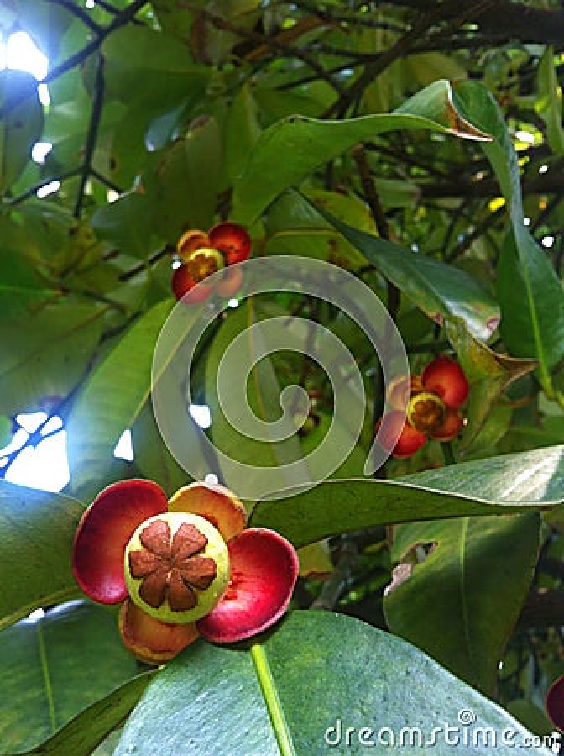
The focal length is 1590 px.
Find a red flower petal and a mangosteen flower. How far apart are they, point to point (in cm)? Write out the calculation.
Red flower petal: at (111, 536), depth ≈ 37.7 cm
Mangosteen flower: at (182, 567), depth ≈ 36.6 cm
Difference across the image ≈ 1.8 cm
Depth difference = 37.7 − 36.6 = 1.1 cm
Distance = √(difference across the image² + depth difference²) = √(1.8² + 1.1²) = 2.1 cm
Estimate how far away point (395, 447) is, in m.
0.51
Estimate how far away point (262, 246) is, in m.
0.56
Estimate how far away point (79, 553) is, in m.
0.37
